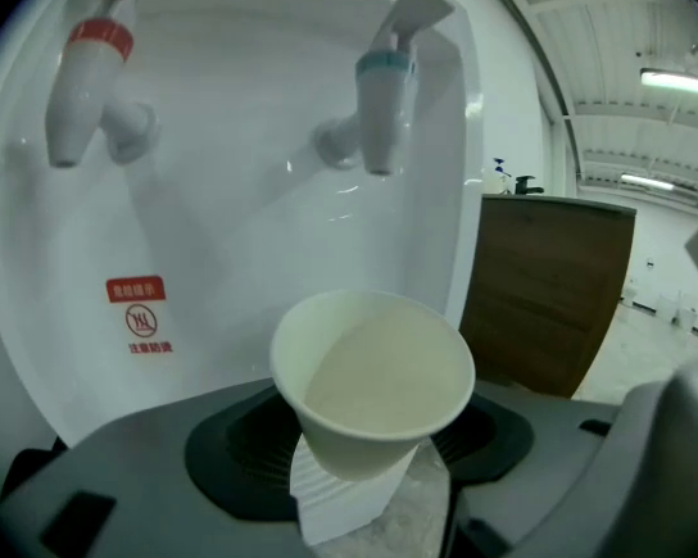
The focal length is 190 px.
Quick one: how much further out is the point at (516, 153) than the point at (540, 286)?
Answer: 0.277 m
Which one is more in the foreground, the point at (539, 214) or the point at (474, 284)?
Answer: the point at (539, 214)
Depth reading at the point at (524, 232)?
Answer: 0.407 m
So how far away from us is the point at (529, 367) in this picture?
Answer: 0.412 m
